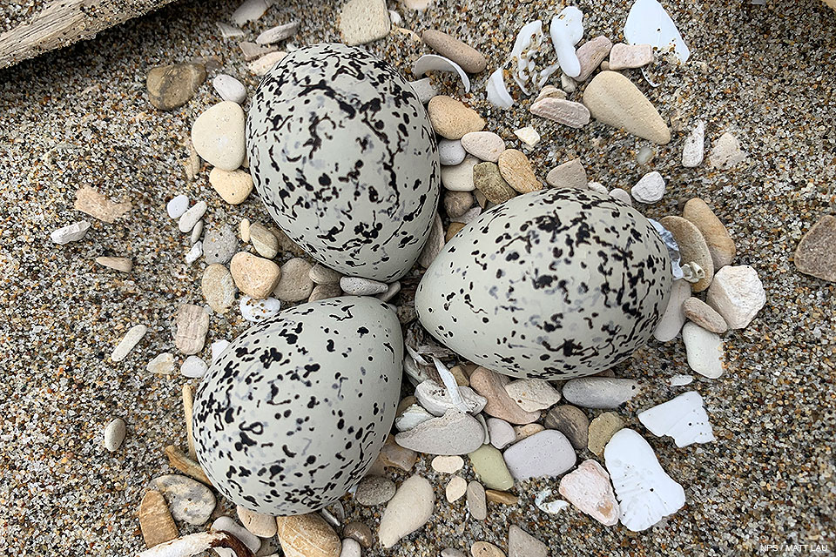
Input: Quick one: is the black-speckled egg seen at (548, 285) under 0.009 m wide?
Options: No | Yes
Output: No
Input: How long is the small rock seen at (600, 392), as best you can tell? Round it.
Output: 0.01 m
